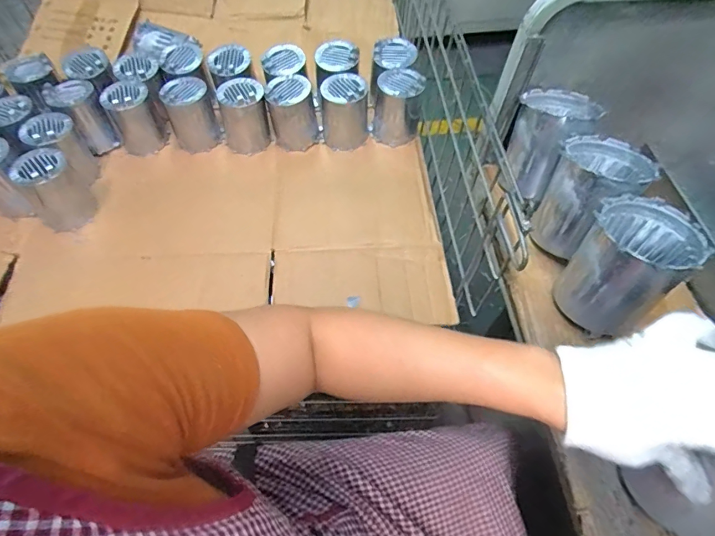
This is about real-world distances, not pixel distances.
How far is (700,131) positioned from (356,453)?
61.7 centimetres

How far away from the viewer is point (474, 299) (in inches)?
24.69

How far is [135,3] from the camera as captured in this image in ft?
3.50

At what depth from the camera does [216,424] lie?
10.17 inches

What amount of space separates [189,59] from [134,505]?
0.90 meters

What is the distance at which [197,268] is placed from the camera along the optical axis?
2.293 ft

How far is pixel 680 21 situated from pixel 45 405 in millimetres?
699

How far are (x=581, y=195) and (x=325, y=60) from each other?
56.0 centimetres

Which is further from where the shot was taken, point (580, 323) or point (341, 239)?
point (341, 239)

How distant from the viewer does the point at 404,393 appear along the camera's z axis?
1.167ft

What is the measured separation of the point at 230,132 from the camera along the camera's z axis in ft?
2.65

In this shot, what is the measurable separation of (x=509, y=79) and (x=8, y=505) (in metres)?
0.58

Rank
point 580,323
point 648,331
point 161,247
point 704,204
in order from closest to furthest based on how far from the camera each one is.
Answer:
1. point 648,331
2. point 580,323
3. point 704,204
4. point 161,247

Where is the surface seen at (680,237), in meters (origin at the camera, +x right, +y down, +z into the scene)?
(0.318, -0.030, 0.452)

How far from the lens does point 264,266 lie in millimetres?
707

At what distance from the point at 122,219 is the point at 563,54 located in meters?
0.71

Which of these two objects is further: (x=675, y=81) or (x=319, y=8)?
(x=319, y=8)

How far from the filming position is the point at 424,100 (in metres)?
0.83

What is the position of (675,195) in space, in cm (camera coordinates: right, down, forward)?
(37.0, -8.4, 53.3)

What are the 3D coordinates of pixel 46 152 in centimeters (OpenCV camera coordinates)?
(-52.4, -19.4, 68.8)

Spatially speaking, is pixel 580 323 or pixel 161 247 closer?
pixel 580 323

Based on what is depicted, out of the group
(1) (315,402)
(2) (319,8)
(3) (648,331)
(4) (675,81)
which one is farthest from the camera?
(2) (319,8)

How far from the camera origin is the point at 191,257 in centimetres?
70.5
